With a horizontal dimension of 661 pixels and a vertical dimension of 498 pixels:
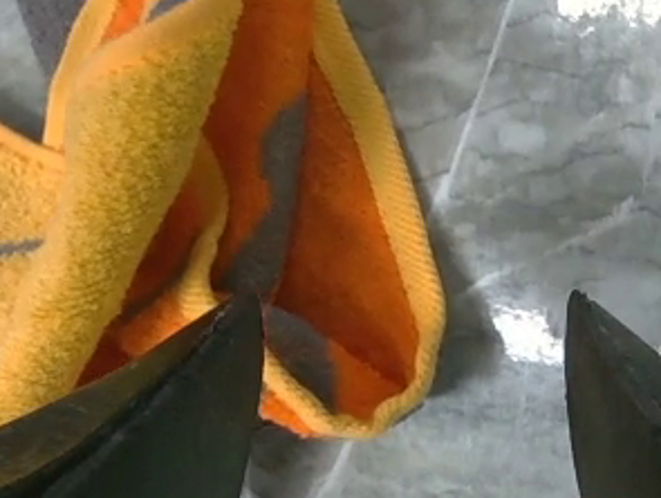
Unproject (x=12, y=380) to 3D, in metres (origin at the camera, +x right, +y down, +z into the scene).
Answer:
(-0.060, 0.025, 0.176)

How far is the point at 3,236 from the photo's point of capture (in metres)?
0.231

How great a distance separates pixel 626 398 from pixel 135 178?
9.9cm

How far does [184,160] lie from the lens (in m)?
0.168

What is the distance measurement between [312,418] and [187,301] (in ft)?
0.112

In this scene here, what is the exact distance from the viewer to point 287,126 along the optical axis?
196 mm

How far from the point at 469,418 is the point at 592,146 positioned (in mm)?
65

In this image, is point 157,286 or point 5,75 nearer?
point 157,286

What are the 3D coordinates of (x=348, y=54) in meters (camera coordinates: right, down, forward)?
(0.004, -0.043, 0.195)

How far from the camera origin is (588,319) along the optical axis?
129 mm

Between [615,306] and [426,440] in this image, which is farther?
[426,440]

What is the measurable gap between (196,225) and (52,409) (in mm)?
93

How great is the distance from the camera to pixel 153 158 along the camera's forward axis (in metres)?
0.163

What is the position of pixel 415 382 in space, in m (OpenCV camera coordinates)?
(0.018, 0.027, 0.182)

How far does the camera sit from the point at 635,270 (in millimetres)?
166

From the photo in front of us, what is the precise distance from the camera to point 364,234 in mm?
196

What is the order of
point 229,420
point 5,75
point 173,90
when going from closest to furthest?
point 229,420, point 173,90, point 5,75

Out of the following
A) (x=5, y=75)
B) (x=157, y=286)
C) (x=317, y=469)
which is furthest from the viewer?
(x=5, y=75)

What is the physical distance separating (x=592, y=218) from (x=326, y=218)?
6.0cm

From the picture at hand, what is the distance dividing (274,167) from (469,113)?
45mm

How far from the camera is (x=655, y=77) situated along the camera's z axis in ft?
0.521

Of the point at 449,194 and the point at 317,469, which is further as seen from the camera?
the point at 317,469

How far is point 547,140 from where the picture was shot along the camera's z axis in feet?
0.567
